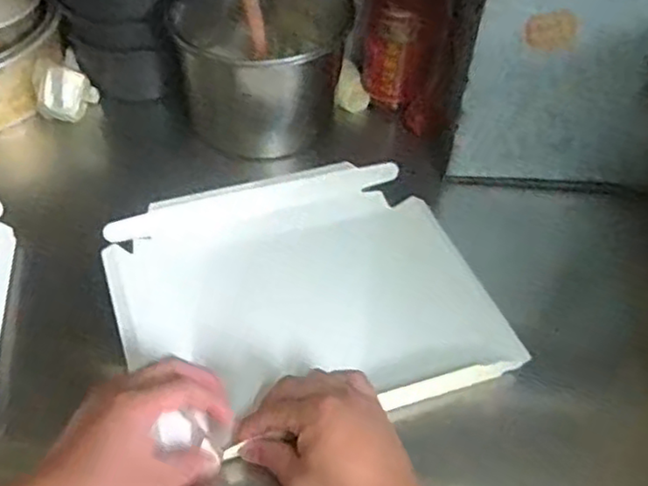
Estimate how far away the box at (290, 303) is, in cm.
61.2
